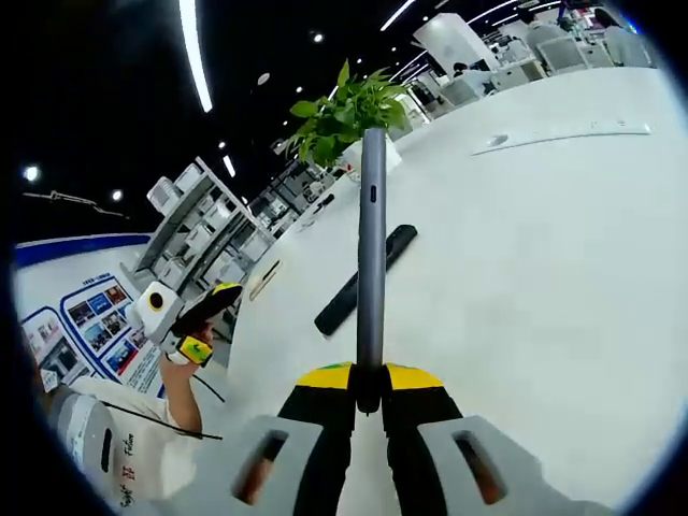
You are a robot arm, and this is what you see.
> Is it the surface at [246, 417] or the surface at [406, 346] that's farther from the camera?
the surface at [246, 417]
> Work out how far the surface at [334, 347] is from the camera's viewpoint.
20.2 cm
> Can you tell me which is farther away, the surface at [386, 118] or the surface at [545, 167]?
the surface at [386, 118]
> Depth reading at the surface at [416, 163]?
49.2 cm
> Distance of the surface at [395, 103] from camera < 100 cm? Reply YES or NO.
YES
